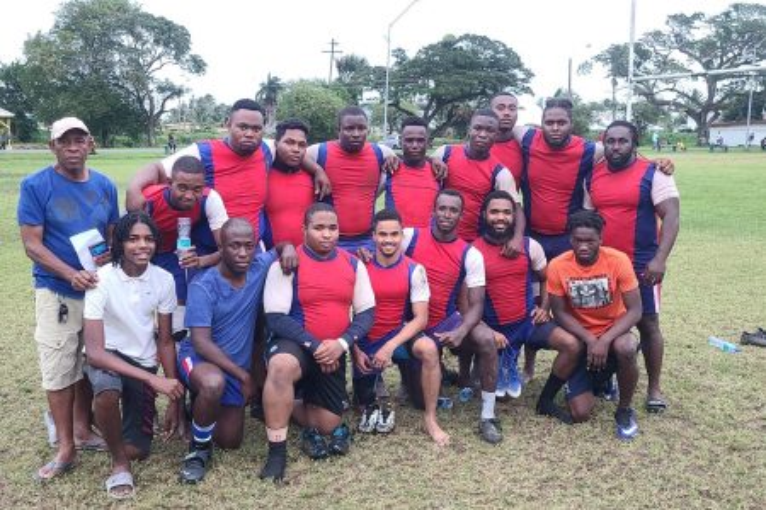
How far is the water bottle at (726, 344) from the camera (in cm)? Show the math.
Opposite edges: (708, 339), (739, 351)
Actual size ≈ 31.0 cm
Size in the image = √((739 - 708)² + (351 - 339)²) = 33 px
Focal length ≈ 720 px
Depth = focal length · actual size / size in the image = 720 · 31.0 / 33 = 676.4 cm
